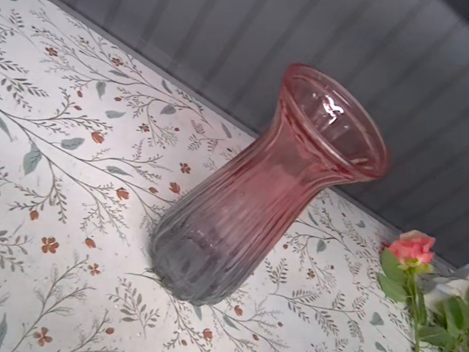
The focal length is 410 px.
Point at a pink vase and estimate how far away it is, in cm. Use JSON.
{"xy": [321, 146], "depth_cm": 25.8}
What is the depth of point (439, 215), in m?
0.733
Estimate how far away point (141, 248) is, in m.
0.419
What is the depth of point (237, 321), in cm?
43.3
